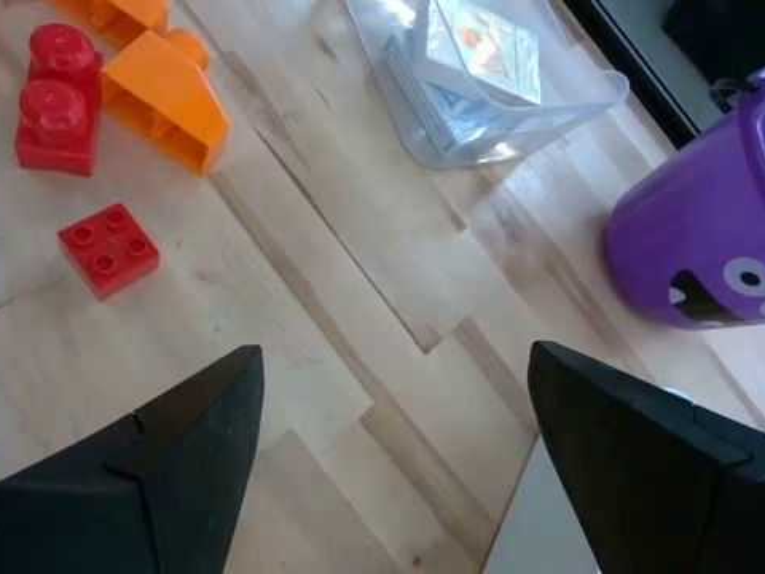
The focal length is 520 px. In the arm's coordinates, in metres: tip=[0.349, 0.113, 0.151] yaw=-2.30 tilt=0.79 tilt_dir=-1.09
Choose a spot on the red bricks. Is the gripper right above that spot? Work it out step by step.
Red bricks: pixel (67, 110)
Spot straight below the gripper: (266, 433)
Offset right in the image ≈ -0.106 m
Offset up in the image ≈ 0.129 m
Image right, in the arm's axes = (cos(yaw), sin(yaw)) = (cos(-2.30), sin(-2.30)) = (-0.666, -0.746)
Image up, in the arm's axes = (-sin(yaw), cos(yaw)) = (0.746, -0.666)
Move = offset right × image right + offset up × image up = -0.106 × (-0.666, -0.746) + 0.129 × (0.746, -0.666) = (0.167, -0.007) m
Goal = tip + move = (0.349, 0.113) + (0.167, -0.007) = (0.516, 0.106) m
Length of the move = √(0.167² + (-0.007)²) = 0.167 m
Lined up (within 0.02 m)? 0.167 ≥ 0.02, so no
